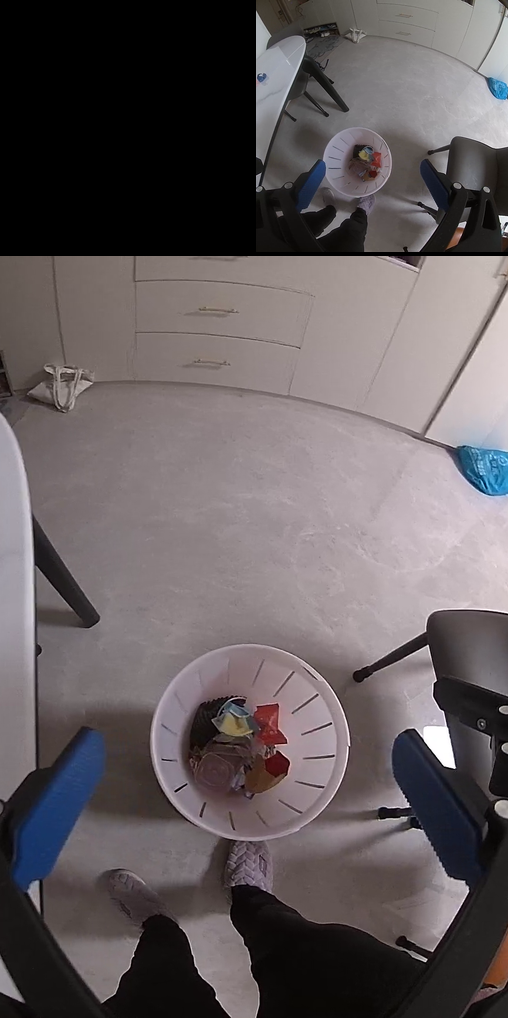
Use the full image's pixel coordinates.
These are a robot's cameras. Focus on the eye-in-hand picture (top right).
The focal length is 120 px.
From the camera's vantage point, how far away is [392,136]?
3.165 feet

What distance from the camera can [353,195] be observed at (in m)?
0.346

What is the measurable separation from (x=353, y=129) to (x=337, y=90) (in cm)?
89.3

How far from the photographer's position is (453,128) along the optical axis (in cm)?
97.3

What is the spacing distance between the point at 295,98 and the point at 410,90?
1.332 meters

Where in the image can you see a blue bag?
[498,88]

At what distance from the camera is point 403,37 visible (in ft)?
4.522

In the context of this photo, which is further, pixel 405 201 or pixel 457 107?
pixel 457 107

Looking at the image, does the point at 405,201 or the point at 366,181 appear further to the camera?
the point at 405,201

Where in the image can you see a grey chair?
(489,170)

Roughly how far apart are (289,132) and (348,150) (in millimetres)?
945

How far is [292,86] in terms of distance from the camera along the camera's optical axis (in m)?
0.265

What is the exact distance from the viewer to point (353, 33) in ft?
4.709

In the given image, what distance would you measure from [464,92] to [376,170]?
1301 mm

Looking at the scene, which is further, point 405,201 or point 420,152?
point 420,152

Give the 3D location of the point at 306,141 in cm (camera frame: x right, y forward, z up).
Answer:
(-70.9, 96.4, -14.4)

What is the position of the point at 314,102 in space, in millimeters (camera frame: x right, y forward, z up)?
(-543, 847, 198)

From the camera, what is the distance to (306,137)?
3.204 ft

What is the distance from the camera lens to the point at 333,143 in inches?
17.12

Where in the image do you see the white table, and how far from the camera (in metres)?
(276, 77), 0.281 metres
